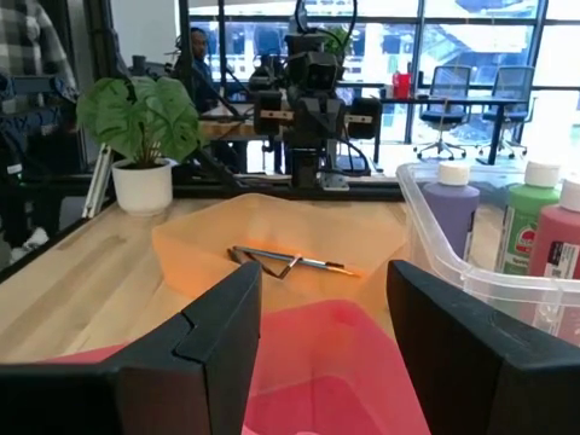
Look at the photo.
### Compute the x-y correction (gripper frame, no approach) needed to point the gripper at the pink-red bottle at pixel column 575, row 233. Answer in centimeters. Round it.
Right 20 centimeters / down 6 centimeters.

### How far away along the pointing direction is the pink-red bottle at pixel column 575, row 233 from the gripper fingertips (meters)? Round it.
0.17 meters.

